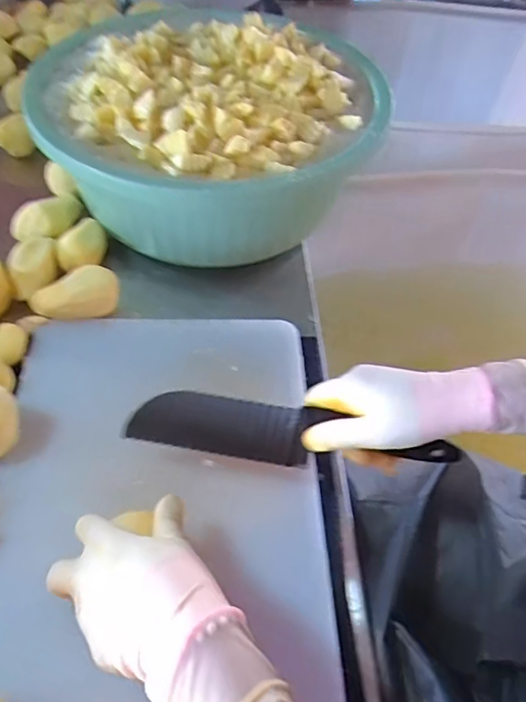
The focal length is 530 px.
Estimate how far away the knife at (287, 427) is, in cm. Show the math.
Edge pixels: (132, 415), (460, 458)
Actual size across the line of sight ≈ 27.0 cm
Size in the image = √((460 - 132)² + (458 - 415)²) = 331 px
Distance from the camera = focal length · actual size / size in the image = 530 · 27.0 / 331 = 43.2 cm
